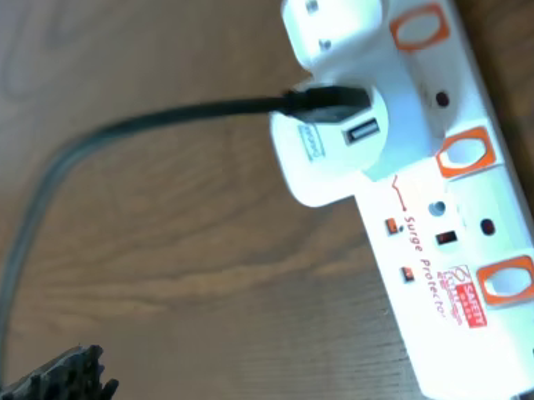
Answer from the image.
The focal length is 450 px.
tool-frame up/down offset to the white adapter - 2.0cm up
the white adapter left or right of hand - right
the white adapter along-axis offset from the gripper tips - 8.5cm
